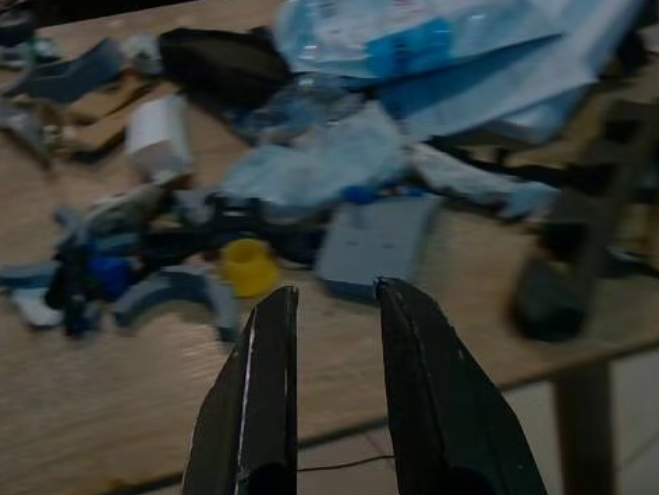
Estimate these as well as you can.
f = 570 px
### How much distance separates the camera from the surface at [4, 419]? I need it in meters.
~0.247 m

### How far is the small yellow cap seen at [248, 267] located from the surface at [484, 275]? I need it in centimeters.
~12.2 cm

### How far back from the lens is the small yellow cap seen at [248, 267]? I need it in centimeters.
~29.7 cm

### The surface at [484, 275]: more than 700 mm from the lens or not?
no

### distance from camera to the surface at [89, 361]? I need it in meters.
~0.271 m

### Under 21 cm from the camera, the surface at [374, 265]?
no

